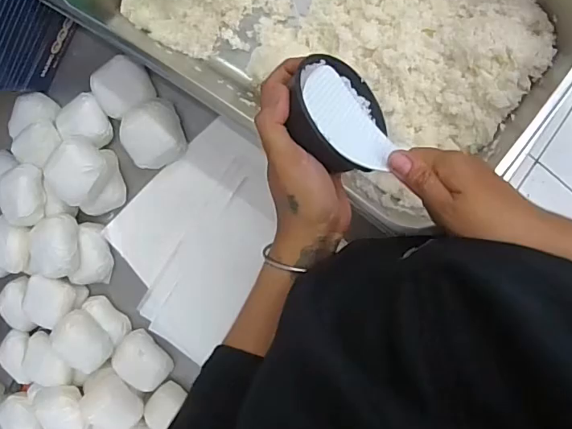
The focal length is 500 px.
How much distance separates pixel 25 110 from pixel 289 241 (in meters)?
0.475

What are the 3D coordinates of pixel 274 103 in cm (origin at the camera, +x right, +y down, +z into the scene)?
(-0.8, -7.6, 33.3)

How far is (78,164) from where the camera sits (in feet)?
1.818

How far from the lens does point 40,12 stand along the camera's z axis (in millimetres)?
534

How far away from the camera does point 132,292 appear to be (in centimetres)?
65.3

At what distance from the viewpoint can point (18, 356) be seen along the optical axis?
2.144 ft

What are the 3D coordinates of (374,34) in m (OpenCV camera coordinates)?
(0.091, -0.194, 0.496)

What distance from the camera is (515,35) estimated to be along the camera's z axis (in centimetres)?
44.8

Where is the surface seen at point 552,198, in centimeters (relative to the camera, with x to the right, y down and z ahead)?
(77.0, -7.2, 129.1)

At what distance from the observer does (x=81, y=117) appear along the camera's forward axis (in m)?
0.615

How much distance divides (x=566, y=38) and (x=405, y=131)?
21.2 cm

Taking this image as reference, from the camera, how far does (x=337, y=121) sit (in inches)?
13.60

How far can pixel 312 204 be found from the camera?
13.56 inches

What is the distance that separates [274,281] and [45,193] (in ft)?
1.356

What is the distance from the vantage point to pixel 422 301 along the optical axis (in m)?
0.264
